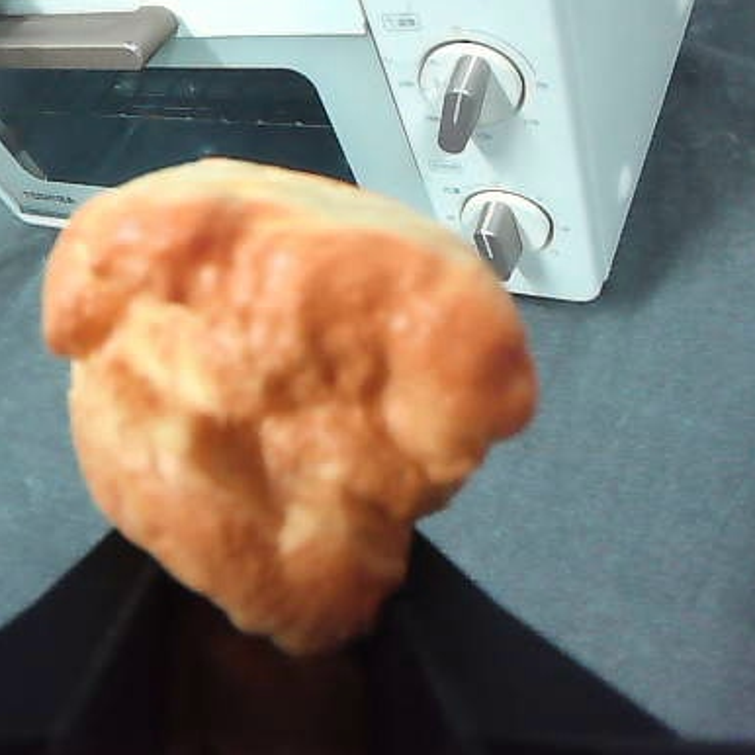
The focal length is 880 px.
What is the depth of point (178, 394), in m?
0.08
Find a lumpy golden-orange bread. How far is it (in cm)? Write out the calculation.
Pixel: (292, 409)
Edges: (75, 216), (441, 508)
Span in the image = √((441 − 75)² + (508 − 216)²) = 468 px
Actual span ≈ 4.6 cm
Depth = focal length × actual span / span in the image = 880 × 4.6 / 468 = 8.6 cm
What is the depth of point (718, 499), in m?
0.34
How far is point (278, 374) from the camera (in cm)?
7.9
